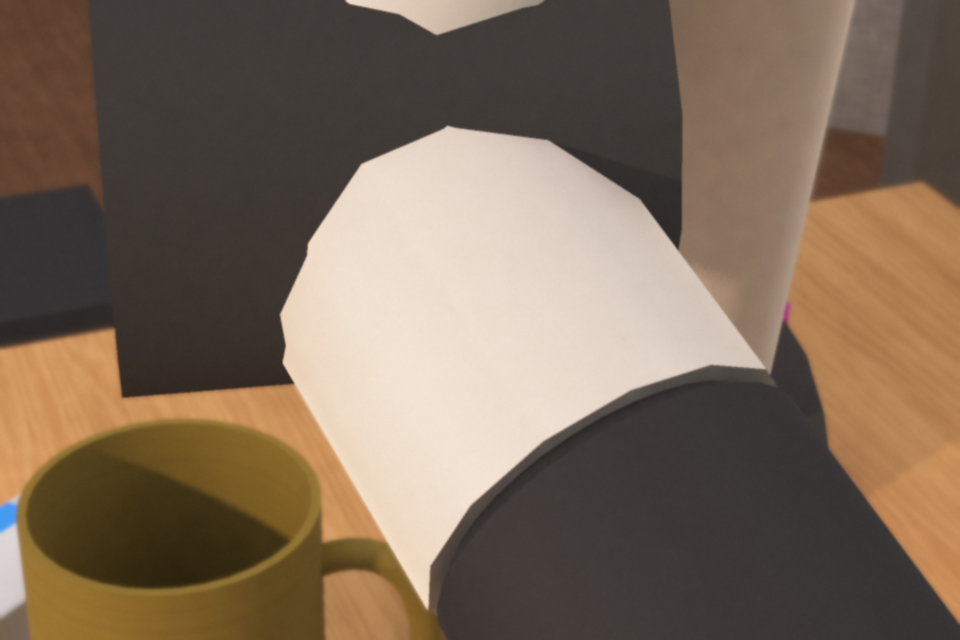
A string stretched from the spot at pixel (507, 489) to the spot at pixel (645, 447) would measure 2 cm.
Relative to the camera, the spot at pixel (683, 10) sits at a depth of 35 cm.
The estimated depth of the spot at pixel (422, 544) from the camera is 25 cm.
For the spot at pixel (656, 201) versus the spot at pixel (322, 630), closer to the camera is the spot at pixel (656, 201).
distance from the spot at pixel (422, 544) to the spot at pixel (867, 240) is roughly 77 cm
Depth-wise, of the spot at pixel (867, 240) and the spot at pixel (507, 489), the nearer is the spot at pixel (507, 489).
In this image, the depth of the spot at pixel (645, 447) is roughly 23 cm.
